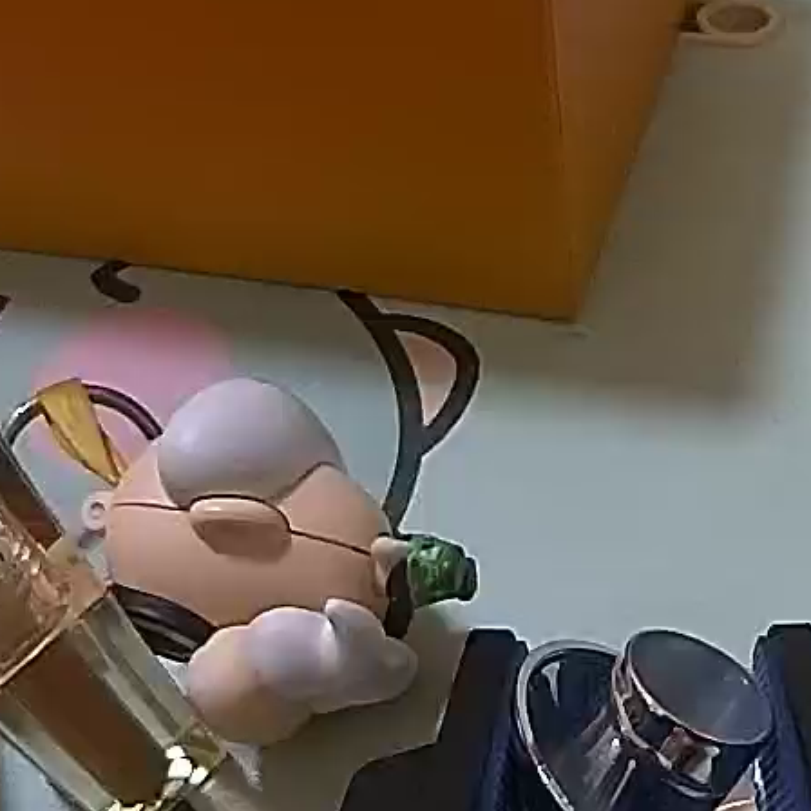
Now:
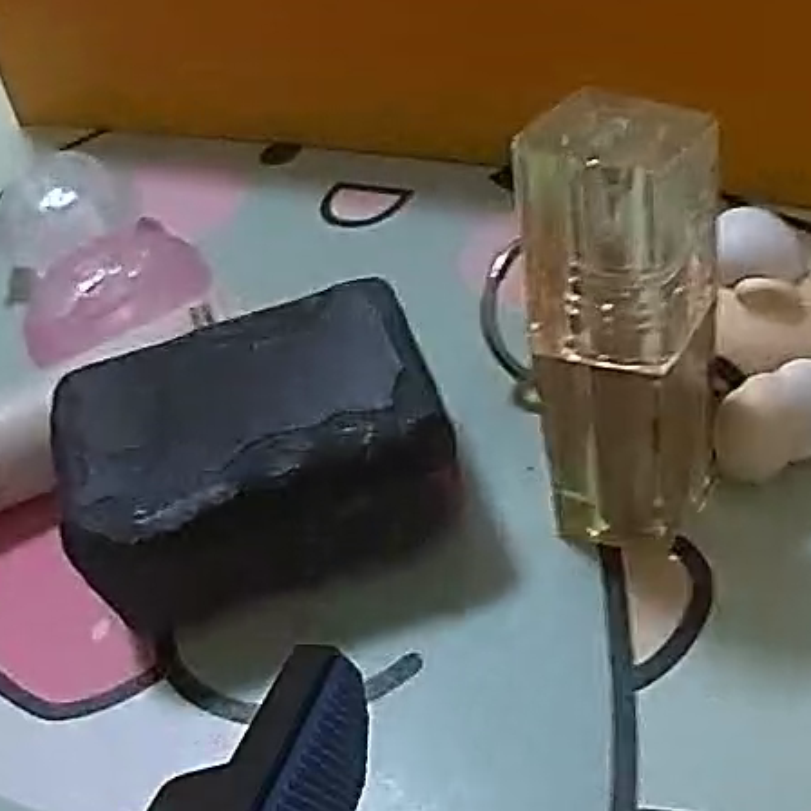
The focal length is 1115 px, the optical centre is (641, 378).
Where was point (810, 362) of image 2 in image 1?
[295, 611]
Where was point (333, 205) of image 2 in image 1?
out of view
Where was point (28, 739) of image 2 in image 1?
out of view
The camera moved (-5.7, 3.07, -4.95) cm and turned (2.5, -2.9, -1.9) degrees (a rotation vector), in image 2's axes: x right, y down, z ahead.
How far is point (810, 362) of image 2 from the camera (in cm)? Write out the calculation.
Match in image 1: (295, 611)
Lens distortion: too large to triangulate
Estimated depth ≈ 16.2 cm
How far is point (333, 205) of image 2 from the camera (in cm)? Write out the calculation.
Match in image 1: out of view, so can't triangulate
Estimated depth ≈ 23.6 cm
